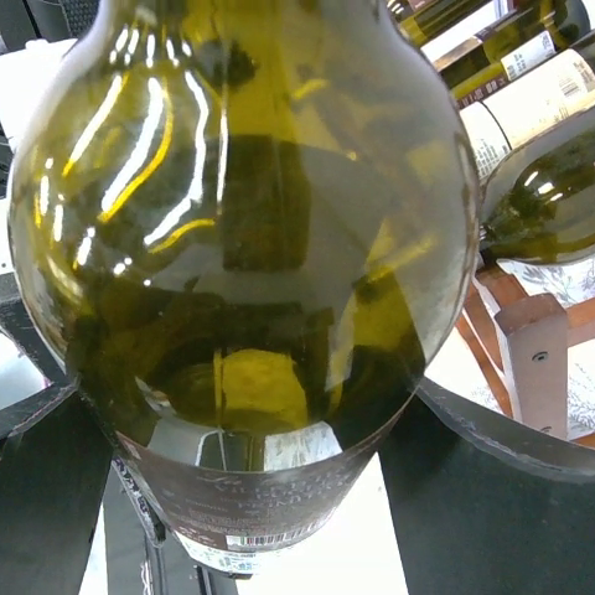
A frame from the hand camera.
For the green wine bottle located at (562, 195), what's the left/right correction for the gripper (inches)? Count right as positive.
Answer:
+6.5
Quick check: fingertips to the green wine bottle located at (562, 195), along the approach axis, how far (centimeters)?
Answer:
12.0
